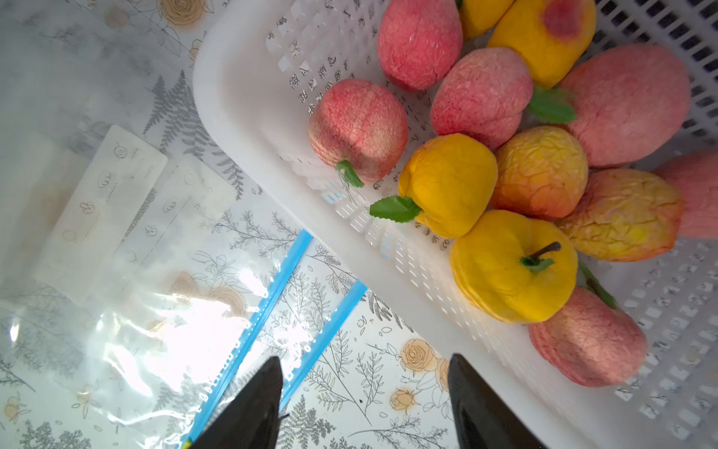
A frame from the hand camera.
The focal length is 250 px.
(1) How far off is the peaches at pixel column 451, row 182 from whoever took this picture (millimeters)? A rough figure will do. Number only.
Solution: 151
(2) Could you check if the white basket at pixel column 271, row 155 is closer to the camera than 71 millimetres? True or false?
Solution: False.
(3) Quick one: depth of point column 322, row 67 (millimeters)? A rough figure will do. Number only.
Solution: 171
